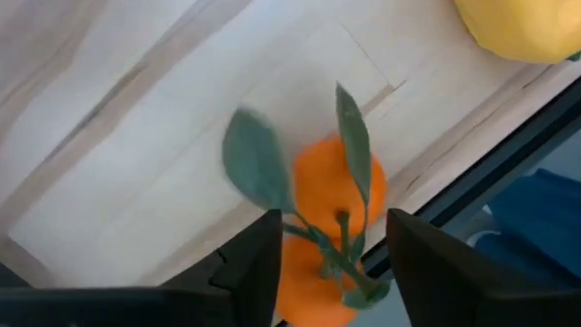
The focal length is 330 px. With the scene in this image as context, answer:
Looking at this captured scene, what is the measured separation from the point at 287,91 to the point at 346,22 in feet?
0.133

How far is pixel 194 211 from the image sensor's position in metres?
0.164

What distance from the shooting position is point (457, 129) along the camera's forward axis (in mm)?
155

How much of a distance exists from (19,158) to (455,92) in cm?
20.9

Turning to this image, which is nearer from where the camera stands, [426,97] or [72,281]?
[426,97]

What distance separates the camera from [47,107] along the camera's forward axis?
153mm

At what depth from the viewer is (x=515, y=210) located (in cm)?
16.1

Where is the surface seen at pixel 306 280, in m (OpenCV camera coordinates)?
(0.007, 0.049, 0.135)

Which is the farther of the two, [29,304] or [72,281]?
[72,281]

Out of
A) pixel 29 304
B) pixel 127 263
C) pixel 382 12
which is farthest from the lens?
pixel 127 263

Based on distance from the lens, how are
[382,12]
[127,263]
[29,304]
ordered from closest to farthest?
[29,304] < [382,12] < [127,263]

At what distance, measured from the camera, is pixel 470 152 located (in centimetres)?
15.7

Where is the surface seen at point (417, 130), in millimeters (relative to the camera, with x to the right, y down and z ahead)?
(62, -16, 155)

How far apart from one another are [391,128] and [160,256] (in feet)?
0.438

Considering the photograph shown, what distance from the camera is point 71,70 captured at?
15.0 cm

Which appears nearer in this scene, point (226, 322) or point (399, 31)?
point (226, 322)

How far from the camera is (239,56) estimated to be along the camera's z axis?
0.148 meters

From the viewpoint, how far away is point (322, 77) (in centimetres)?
15.0

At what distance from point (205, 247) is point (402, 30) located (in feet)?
0.467

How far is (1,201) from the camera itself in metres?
0.163

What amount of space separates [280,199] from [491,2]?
10.6 cm

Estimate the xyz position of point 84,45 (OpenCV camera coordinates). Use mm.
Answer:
(-91, -52, 147)
